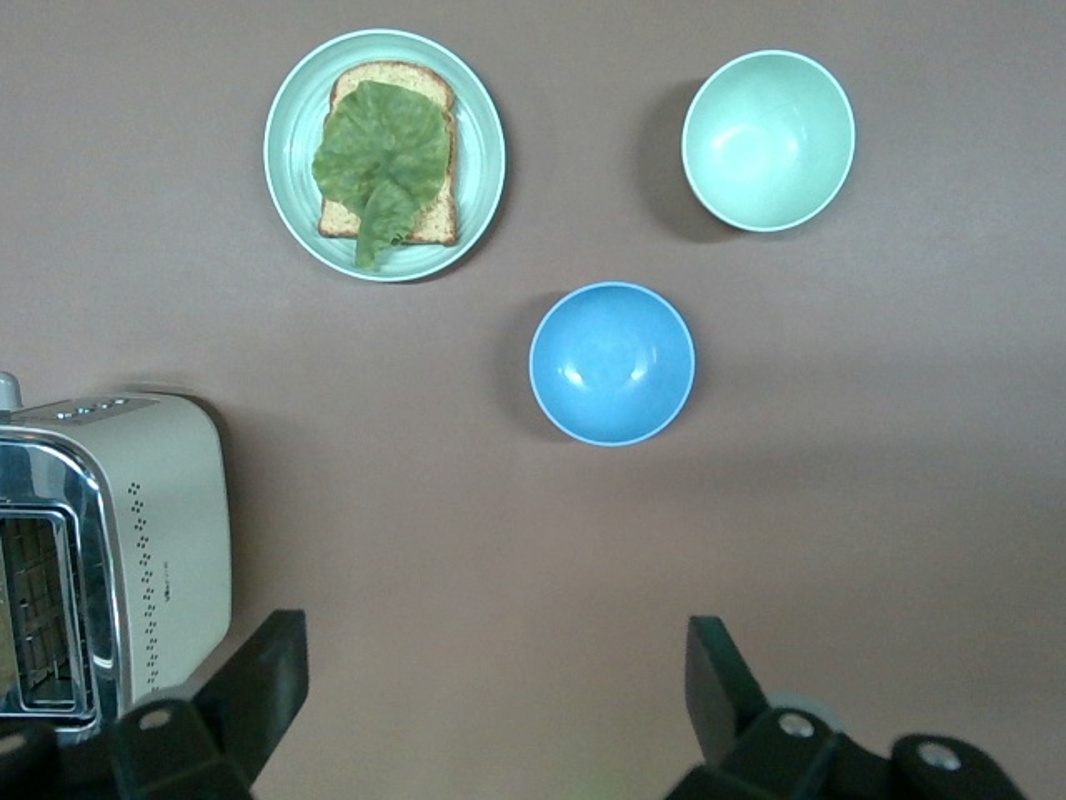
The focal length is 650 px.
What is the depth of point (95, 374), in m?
0.58
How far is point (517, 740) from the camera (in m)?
0.65
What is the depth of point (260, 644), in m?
0.13
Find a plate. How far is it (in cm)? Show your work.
Pixel: (297, 112)
Edge pixels: (264, 155), (505, 155)
Size in pixels = 505 - 264 = 241 px
True size ≈ 19.9 cm
Distance = focal length · true size / size in pixels = 650 · 19.9 / 241 = 53.7 cm
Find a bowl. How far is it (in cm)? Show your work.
Pixel: (768, 134)
Edge pixels: (768, 50), (768, 230)
Size in pixels = 230 - 50 = 180 px
True size ≈ 13.5 cm
Distance = focal length · true size / size in pixels = 650 · 13.5 / 180 = 48.8 cm
